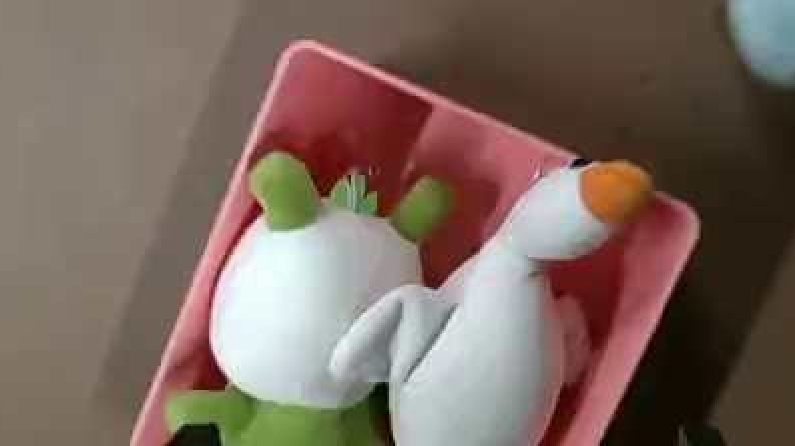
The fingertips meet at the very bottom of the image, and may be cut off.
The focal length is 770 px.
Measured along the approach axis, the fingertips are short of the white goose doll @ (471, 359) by 263 mm.
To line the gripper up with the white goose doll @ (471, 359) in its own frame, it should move 8 mm to the left and 85 mm down.
